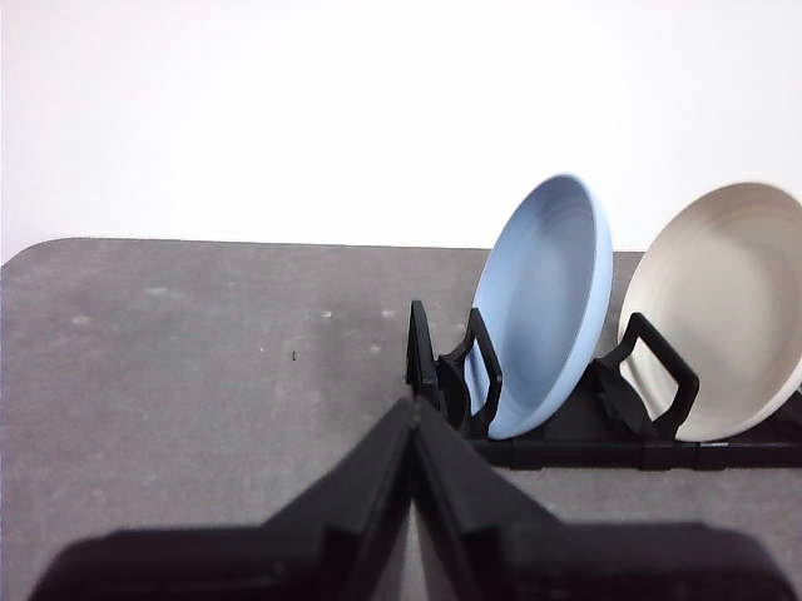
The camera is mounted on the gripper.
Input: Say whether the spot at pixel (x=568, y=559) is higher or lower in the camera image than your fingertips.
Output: lower
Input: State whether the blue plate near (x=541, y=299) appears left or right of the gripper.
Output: right
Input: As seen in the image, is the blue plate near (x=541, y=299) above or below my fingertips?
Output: above
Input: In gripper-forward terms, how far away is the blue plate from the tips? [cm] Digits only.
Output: 32.2
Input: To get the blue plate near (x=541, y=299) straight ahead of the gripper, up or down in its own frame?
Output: down
